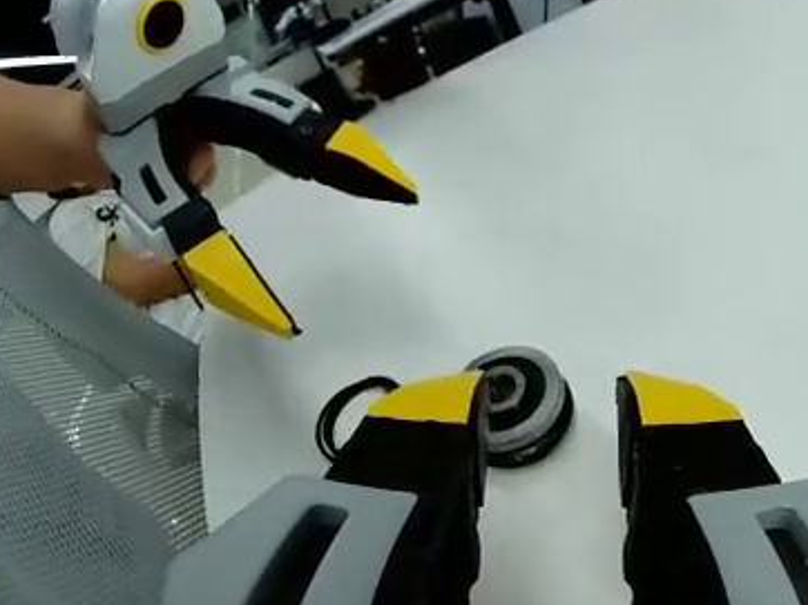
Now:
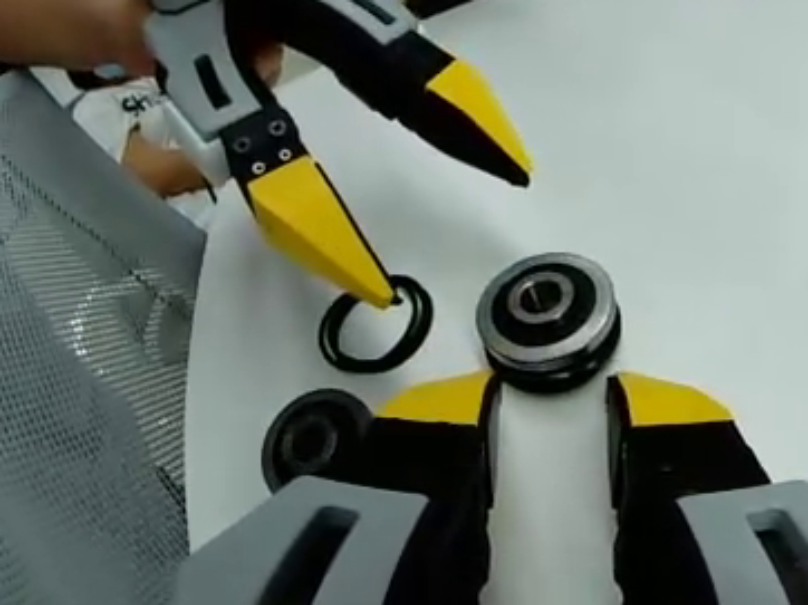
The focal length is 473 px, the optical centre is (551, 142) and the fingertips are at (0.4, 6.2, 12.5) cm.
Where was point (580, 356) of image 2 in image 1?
[538, 434]
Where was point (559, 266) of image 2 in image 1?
[512, 360]
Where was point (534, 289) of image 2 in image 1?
[492, 382]
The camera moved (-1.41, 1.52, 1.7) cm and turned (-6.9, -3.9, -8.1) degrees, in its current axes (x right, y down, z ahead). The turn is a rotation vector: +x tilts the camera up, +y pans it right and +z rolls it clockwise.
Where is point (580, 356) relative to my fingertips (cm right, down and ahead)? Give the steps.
In image 1: (538, 434)
Lens distortion: too large to triangulate
Depth by eye ≈ 11.8 cm
Right of the camera ≈ 0.8 cm
Down from the camera ≈ 5.8 cm
From the fingertips = (right, down, depth) - fingertips = (0.8, 5.8, 11.8) - (0.4, 6.2, 12.5) = (0.4, -0.4, -0.7) cm
Between the fingers? yes
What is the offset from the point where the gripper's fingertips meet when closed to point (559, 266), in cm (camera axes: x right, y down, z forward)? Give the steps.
In image 1: (512, 360)
Lens distortion: too large to triangulate
Depth by eye ≈ 14.1 cm
Right of the camera = (x - centre x) * depth / focal length = (559 - 551) * 14.1 / 473 = 0.2 cm
Down from the camera = (y - centre y) * depth / focal length = (266 - 142) * 14.1 / 473 = 3.7 cm
From the fingertips = (right, down, depth) - fingertips = (0.2, 3.7, 14.1) - (0.4, 6.2, 12.5) = (-0.2, -2.5, 1.6) cm
Between the fingers? no
